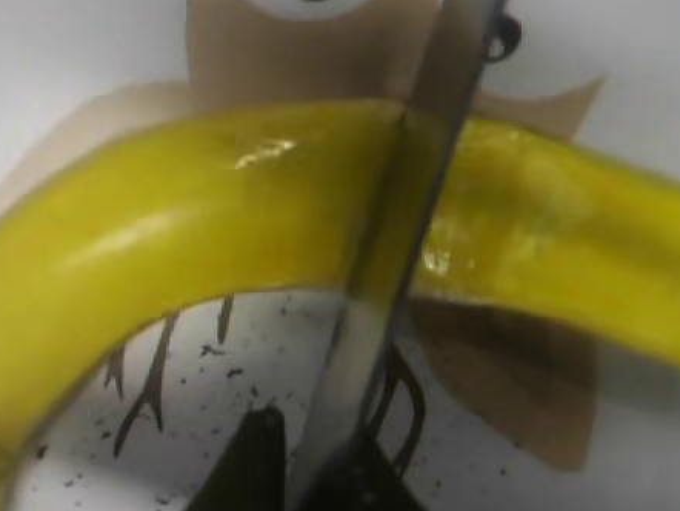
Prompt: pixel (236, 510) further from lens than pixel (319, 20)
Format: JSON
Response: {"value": false}

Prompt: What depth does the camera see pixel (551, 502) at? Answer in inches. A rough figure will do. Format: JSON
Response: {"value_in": 6}

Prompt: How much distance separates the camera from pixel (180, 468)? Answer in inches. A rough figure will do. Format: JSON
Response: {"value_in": 6}

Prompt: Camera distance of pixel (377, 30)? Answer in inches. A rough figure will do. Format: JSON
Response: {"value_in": 6}

